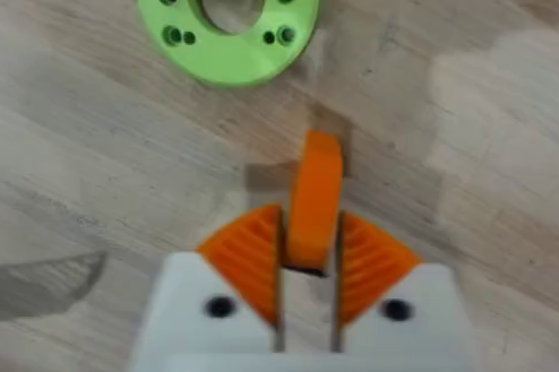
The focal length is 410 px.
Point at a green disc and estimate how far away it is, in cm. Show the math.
Location: (232, 60)
Opposite edges: (157, 42), (307, 42)
Size in pixels = 307 − 157 = 150 px
Physical size ≈ 7.6 cm
Depth = focal length × physical size ÷ size in pixels = 410 × 7.6 ÷ 150 = 20.8 cm
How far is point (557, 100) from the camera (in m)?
0.235
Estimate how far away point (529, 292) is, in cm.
28.0
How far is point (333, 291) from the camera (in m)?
0.285
